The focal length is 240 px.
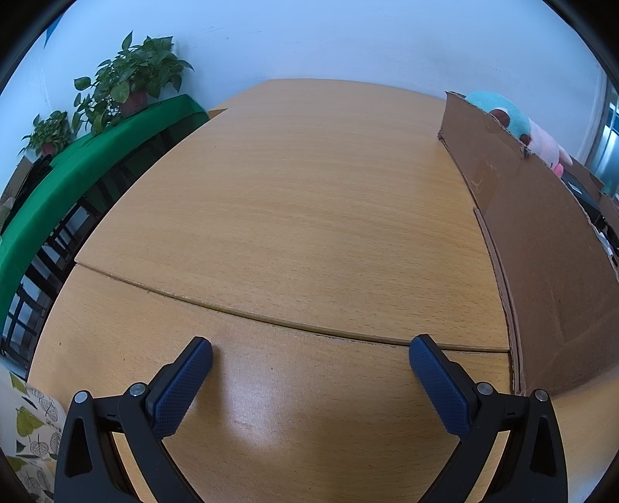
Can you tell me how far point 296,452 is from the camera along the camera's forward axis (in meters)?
0.078

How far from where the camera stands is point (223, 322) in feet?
0.377

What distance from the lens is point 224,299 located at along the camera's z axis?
0.400 feet

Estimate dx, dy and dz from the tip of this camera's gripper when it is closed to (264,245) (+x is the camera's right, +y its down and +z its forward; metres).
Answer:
(-0.027, -0.048, 0.013)

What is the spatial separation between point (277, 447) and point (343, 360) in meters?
0.050

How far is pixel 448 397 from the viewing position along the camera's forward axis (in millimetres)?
62

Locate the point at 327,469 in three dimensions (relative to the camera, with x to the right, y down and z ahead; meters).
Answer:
(0.008, 0.084, 0.072)

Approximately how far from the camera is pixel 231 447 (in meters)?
0.078

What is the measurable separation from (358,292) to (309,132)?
222 millimetres

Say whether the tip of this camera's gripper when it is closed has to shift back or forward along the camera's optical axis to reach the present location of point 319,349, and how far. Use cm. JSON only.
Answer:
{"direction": "back", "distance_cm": 2.4}

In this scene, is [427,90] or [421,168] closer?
[421,168]

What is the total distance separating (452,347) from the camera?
10.2 centimetres

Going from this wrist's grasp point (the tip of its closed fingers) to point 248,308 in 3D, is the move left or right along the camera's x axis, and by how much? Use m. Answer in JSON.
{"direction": "left", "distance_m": 0.031}

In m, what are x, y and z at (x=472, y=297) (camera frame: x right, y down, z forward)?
(0.099, 0.018, 0.119)

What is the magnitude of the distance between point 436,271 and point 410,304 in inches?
1.26

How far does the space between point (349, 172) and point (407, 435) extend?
0.196m

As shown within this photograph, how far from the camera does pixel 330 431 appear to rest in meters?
0.084

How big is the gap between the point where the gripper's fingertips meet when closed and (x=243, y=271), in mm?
50

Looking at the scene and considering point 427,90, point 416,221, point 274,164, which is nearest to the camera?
point 416,221

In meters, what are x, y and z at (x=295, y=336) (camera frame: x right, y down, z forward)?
(-0.007, 0.033, 0.111)

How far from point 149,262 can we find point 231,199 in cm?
7.9

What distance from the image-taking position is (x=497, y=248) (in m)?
0.137

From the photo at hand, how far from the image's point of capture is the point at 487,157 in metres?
0.151

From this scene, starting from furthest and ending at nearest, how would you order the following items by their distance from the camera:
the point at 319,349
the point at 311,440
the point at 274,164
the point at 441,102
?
the point at 441,102
the point at 274,164
the point at 319,349
the point at 311,440

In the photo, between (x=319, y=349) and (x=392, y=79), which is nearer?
(x=319, y=349)

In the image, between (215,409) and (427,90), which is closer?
(215,409)

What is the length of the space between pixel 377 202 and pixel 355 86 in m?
0.562
